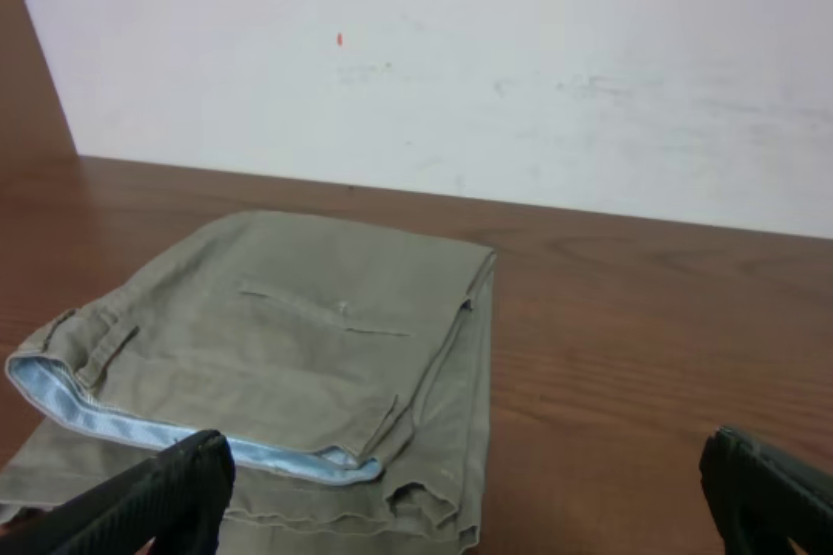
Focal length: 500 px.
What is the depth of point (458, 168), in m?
0.585
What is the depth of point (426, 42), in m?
0.517
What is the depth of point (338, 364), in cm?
31.0
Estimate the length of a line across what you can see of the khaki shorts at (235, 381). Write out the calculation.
Real size ≈ 26.0 cm
Edge pixels: (8, 361), (489, 405)
Apparent size = √((489 - 8)² + (405 - 361)²) = 483 px
